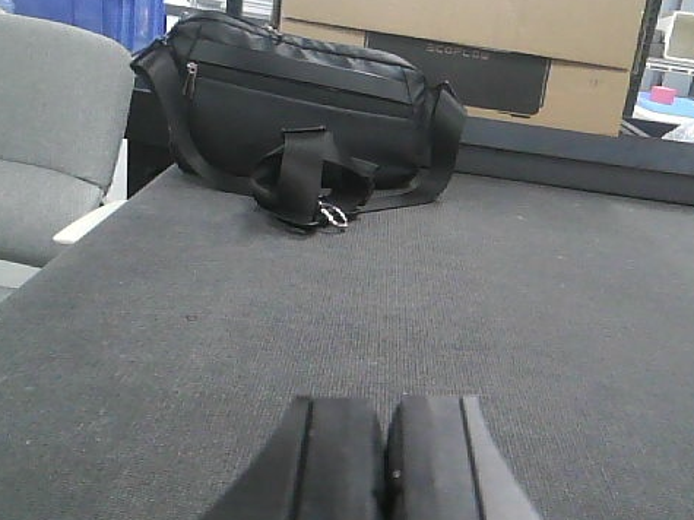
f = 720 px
the spot at pixel 409,406 distance from viewpoint - 4.0 inches
the black bag at pixel 301,102 observed depth - 30.3 inches
distance to the blue bin at pixel 84,6 minus distance to the spot at pixel 154,237 - 32.1 inches
straight-line distance the big cardboard box at pixel 463,6 to the blue bin at pixel 84,6 - 34.7 inches
line length the grey chair at pixel 9,123 to the spot at pixel 48,218 - 6.7 inches
range to the grey chair at pixel 9,123 - 46.6 inches
depth to the big cardboard box at pixel 463,6 - 34.7 inches
the spot at pixel 588,329 distance to camera - 21.3 inches
